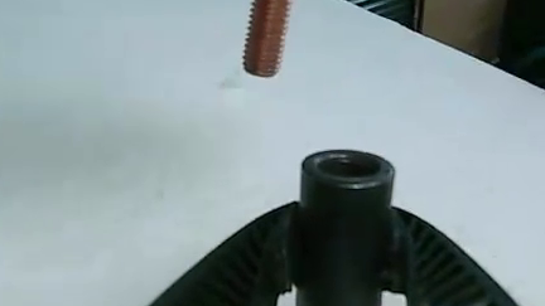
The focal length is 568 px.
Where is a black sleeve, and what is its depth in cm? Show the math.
Pixel: (347, 243)
Edge pixels: (292, 237), (392, 253)
Apparent size = sqrt((392 - 292)**2 + (253 - 237)**2) = 101 px
Real size ~ 2.2 cm
Distance = focal length * real size / apparent size = 568 * 2.2 / 101 = 12.4 cm
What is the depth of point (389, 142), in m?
0.371
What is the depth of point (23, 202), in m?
0.276
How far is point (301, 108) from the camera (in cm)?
38.9
